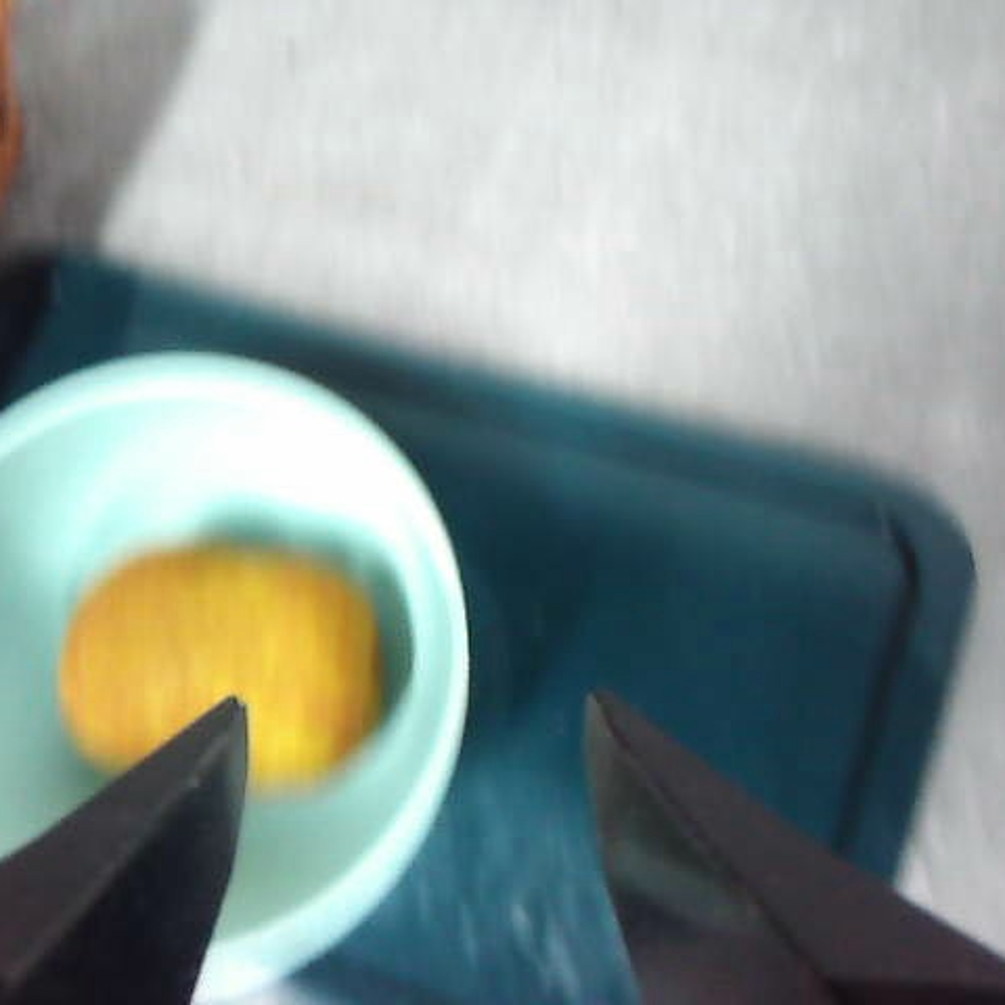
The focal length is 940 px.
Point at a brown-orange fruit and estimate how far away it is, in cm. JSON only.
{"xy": [216, 660], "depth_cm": 19.1}
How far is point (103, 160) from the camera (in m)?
0.28
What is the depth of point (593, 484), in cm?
23.3
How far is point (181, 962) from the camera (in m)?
0.10
